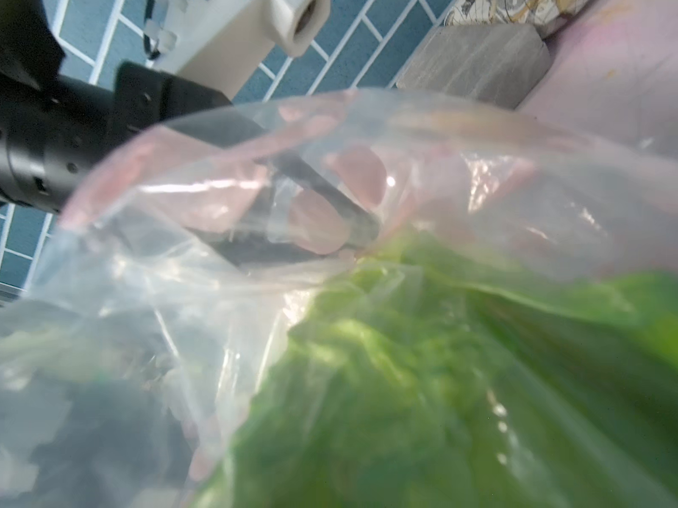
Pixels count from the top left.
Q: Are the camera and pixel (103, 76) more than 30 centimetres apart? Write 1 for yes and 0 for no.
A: 1
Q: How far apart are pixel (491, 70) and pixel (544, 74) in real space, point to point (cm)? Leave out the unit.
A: 3.9
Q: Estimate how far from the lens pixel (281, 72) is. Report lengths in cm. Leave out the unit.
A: 39.6
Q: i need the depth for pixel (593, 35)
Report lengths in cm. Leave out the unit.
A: 18.0
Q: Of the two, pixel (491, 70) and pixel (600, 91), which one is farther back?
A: pixel (491, 70)
